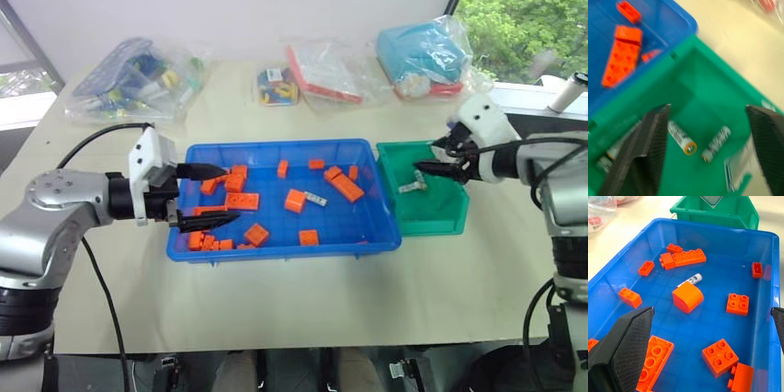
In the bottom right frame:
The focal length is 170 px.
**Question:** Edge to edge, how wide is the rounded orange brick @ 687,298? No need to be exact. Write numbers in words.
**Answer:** four centimetres

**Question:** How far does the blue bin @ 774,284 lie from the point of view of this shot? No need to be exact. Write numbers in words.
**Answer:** twenty-one centimetres

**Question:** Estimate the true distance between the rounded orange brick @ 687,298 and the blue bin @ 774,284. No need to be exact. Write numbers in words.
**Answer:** eleven centimetres

